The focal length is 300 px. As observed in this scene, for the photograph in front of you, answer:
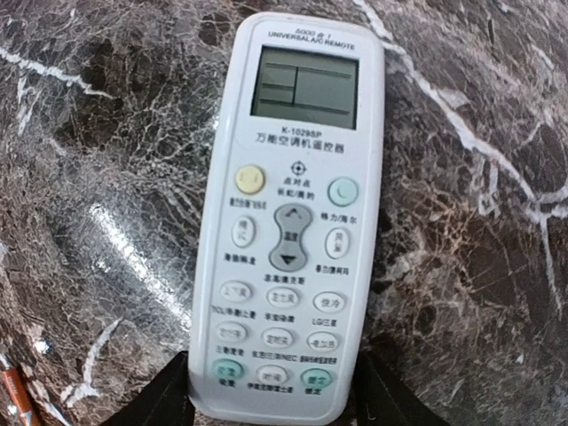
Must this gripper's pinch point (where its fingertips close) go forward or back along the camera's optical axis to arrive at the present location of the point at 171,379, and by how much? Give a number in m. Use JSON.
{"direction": "back", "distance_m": 0.017}

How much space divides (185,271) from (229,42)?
9.4 centimetres

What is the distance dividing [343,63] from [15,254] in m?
0.176

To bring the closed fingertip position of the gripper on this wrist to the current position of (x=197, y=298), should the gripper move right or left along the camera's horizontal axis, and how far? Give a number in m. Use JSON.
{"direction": "left", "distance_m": 0.022}

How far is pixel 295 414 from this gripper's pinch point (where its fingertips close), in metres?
0.019

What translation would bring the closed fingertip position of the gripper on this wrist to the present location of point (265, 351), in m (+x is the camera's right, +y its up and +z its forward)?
(-0.003, 0.014, -0.015)

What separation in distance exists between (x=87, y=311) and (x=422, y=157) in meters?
0.149

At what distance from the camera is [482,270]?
0.304 ft

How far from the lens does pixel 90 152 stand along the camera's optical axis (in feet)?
0.383

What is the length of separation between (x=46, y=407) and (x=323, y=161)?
0.188 m

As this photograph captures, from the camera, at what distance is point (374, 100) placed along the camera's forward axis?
83 millimetres

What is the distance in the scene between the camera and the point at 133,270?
10.9 cm

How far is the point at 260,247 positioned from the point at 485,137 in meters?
0.095

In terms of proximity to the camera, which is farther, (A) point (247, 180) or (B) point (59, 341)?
(B) point (59, 341)

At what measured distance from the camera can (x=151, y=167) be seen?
0.112 meters

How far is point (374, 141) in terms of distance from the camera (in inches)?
3.25

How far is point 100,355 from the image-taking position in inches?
4.27

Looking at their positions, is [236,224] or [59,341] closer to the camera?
[236,224]

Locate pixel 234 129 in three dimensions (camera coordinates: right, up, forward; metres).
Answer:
(-0.011, 0.024, 0.083)

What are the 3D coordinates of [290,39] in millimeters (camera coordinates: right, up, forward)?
(5, 54, 85)

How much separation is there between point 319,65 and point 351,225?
49 millimetres

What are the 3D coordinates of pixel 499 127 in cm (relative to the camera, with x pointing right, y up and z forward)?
(8.9, 3.4, 9.5)

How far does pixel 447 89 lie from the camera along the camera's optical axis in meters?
0.099

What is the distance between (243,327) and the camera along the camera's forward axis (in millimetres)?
79

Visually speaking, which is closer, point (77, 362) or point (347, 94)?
point (347, 94)
